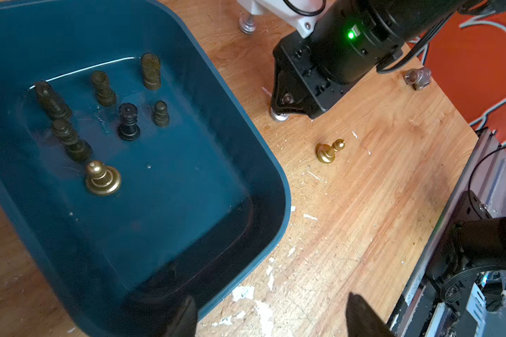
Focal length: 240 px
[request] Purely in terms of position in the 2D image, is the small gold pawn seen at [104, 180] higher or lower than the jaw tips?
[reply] The small gold pawn seen at [104, 180] is higher in the 2D image.
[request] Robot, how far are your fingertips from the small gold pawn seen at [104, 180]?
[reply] Around 0.172 m, I'd say.
